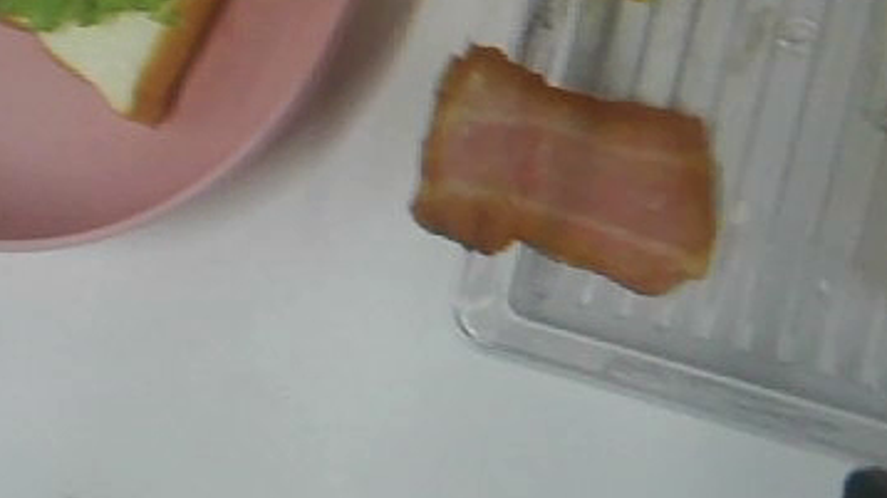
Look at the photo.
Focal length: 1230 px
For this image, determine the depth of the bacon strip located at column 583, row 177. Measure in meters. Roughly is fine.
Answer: 0.32 m
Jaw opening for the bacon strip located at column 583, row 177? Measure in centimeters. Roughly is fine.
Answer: 5 cm
